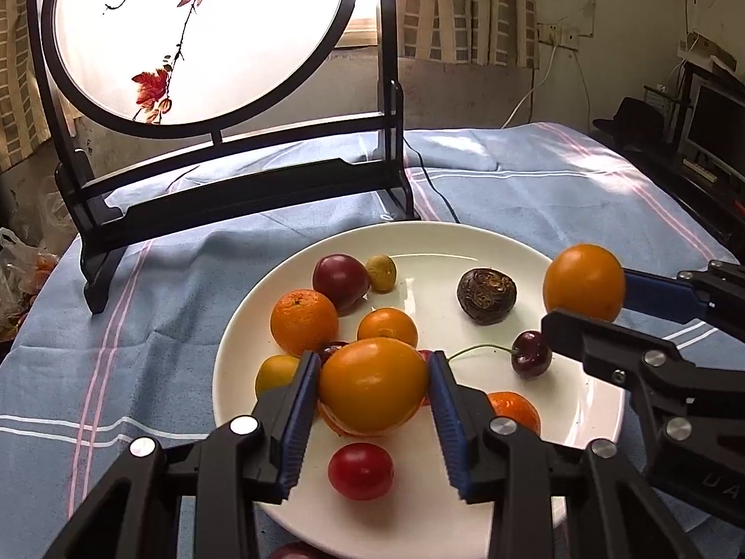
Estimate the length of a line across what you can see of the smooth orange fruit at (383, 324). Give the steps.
Physical span ~ 3.4 cm
Edges: (360, 322), (416, 329)
Span in the image = sqrt((416 - 360)**2 + (329 - 322)**2) = 56 px
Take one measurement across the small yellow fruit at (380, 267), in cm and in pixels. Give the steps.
Physical span ~ 2.9 cm
Edges: (376, 255), (388, 291)
Span in the image = sqrt((388 - 376)**2 + (291 - 255)**2) = 38 px
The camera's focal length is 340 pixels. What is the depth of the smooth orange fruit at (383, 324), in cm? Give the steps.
Depth = focal length * physical span / span in the image = 340 * 3.4 / 56 = 20.6 cm
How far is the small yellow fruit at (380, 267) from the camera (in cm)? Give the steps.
Depth = focal length * physical span / span in the image = 340 * 2.9 / 38 = 25.9 cm
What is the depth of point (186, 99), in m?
0.247
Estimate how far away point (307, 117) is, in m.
0.933
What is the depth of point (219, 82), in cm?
25.0
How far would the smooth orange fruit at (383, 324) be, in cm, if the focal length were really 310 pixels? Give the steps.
Depth = focal length * physical span / span in the image = 310 * 3.4 / 56 = 18.8 cm
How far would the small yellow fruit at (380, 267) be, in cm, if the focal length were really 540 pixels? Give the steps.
Depth = focal length * physical span / span in the image = 540 * 2.9 / 38 = 41.2 cm
